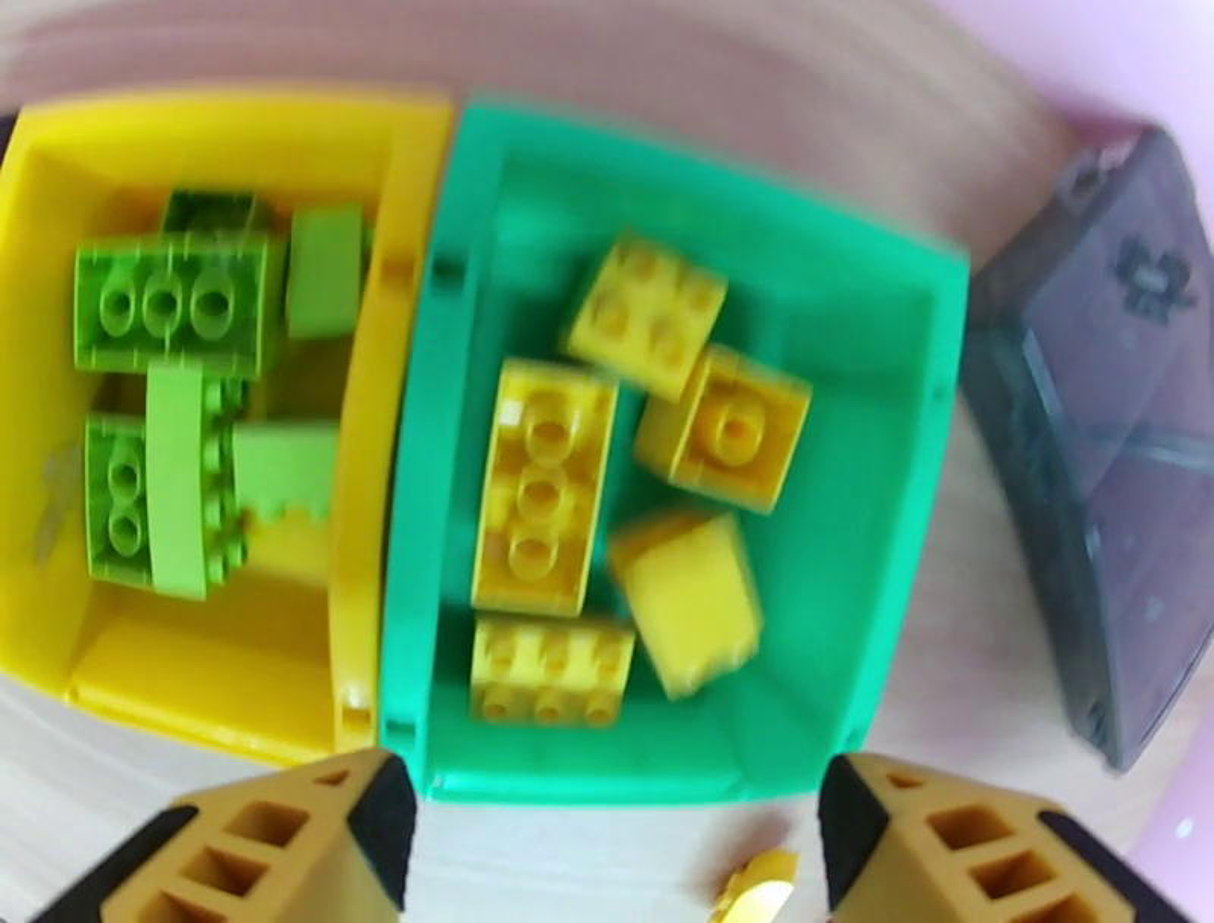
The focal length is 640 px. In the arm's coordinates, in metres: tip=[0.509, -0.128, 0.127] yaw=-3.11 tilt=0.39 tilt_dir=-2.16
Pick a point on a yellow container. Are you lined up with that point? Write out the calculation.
Yellow container: pixel (366, 607)
Where the gripper would land: (543, 598)
Gap right in the image ≈ -0.041 m
Gap up in the image ≈ 0.018 m
Image right, in the arm's axes = (cos(yaw), sin(yaw)) = (cos(-3.11), sin(-3.11)) = (-1.000, -0.032)
Image up, in the arm's axes = (-sin(yaw), cos(yaw)) = (0.032, -1.000)
Move = gap right × image right + gap up × image up = -0.041 × (-1.000, -0.032) + 0.018 × (0.032, -1.000) = (0.042, -0.017) m
Target = tip + move = (0.509, -0.128) + (0.042, -0.017) = (0.551, -0.145) m
Distance to move = √(0.042² + (-0.017)²) = 0.045 m
Lined up (within 0.02 m)? 0.045 ≥ 0.02, so no
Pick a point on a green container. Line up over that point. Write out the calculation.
Green container: pixel (431, 456)
Where the gripper would land: (543, 598)
Gap right in the image ≈ -0.027 m
Gap up in the image ≈ 0.047 m
Image right, in the arm's axes = (cos(yaw), sin(yaw)) = (cos(-3.11), sin(-3.11)) = (-1.000, -0.032)
Image up, in the arm's axes = (-sin(yaw), cos(yaw)) = (0.032, -1.000)
Move = gap right × image right + gap up × image up = -0.027 × (-1.000, -0.032) + 0.047 × (0.032, -1.000) = (0.029, -0.046) m
Target = tip + move = (0.509, -0.128) + (0.029, -0.046) = (0.538, -0.174) m
Distance to move = √(0.029² + (-0.046)²) = 0.054 m
Already lined up (within 0.02 m)? 0.054 ≥ 0.02, so no
